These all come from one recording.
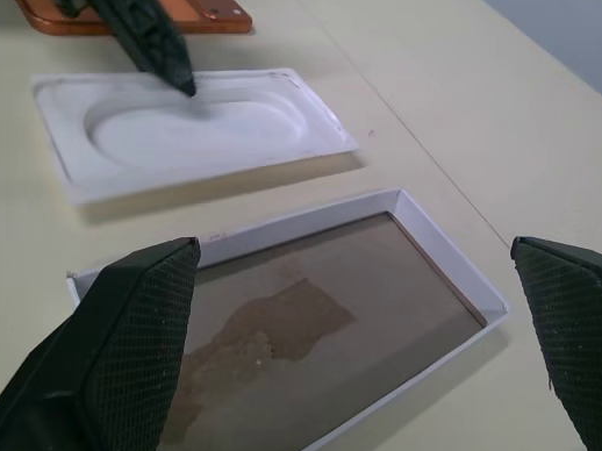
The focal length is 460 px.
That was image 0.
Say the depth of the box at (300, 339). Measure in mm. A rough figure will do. 204 millimeters
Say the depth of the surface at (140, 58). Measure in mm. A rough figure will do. 268 millimeters
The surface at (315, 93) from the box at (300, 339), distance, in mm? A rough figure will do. 202 millimeters
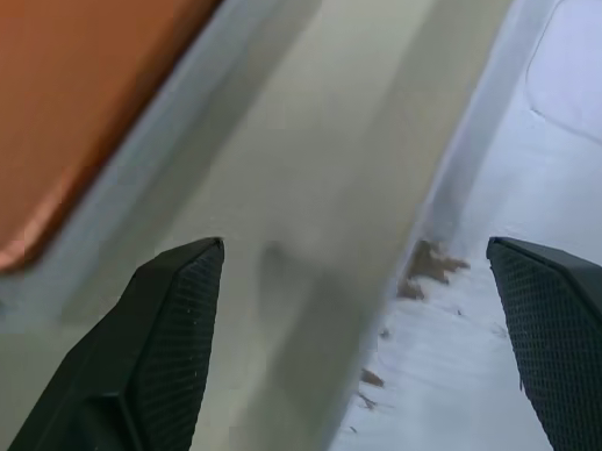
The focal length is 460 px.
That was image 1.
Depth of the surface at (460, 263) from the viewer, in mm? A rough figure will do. 127 millimeters
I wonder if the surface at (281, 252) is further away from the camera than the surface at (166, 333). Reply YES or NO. YES
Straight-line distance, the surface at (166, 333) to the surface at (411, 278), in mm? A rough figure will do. 77 millimeters
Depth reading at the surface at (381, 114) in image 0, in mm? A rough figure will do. 368 millimeters
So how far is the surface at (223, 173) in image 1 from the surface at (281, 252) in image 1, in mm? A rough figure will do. 29 millimeters
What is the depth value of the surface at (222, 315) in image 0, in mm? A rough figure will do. 201 millimeters
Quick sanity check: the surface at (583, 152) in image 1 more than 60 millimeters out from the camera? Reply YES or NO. YES
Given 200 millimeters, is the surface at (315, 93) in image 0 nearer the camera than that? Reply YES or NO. NO
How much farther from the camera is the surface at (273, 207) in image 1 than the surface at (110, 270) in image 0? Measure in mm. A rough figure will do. 57 millimeters
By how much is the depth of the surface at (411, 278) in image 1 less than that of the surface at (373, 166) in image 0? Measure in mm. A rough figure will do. 189 millimeters
